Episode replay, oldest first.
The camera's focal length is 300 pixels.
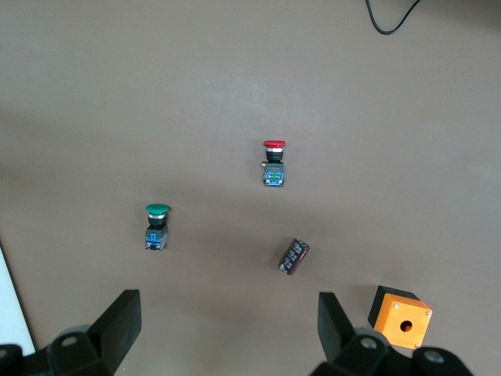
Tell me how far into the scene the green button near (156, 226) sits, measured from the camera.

53.6 cm

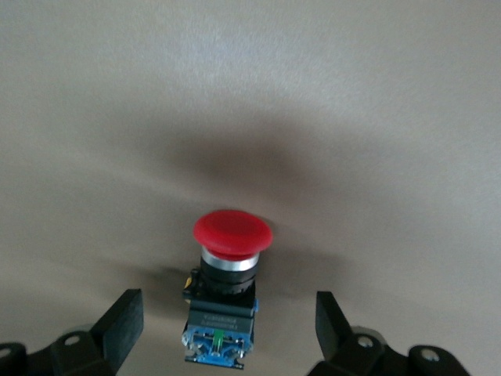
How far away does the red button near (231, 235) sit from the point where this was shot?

14.4 cm

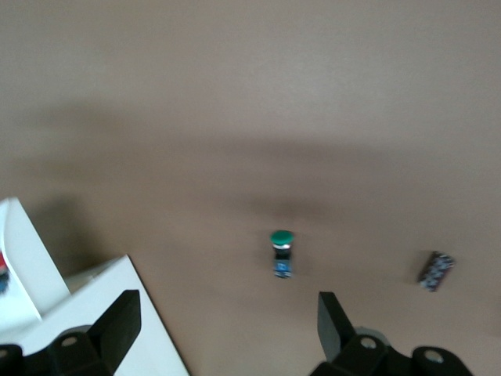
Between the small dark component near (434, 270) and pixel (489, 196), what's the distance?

14.2 cm

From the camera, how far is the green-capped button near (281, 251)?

51.8 cm

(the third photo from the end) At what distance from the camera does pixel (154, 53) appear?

52.3 cm

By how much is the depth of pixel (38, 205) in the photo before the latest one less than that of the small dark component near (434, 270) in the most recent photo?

32.3 cm

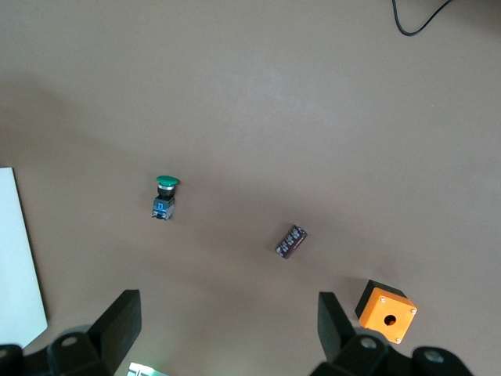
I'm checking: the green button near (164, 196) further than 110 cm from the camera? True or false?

False

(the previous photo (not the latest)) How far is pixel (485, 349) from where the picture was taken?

53.1 cm

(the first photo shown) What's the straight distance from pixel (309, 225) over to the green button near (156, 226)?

27.7 cm

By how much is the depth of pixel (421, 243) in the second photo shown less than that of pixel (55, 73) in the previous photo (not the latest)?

38.5 cm

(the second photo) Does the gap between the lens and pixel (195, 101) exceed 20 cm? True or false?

False

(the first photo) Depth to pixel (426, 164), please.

54.4 cm

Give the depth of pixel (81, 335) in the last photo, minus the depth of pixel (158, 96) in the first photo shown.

-42.3 cm

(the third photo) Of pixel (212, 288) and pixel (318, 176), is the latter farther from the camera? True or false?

False

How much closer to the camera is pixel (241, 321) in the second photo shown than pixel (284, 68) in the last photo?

38.9 cm

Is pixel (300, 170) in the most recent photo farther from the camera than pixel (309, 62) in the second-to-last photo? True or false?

True

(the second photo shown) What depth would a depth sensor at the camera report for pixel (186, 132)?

15.5 cm

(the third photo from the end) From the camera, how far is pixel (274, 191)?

16.2 cm

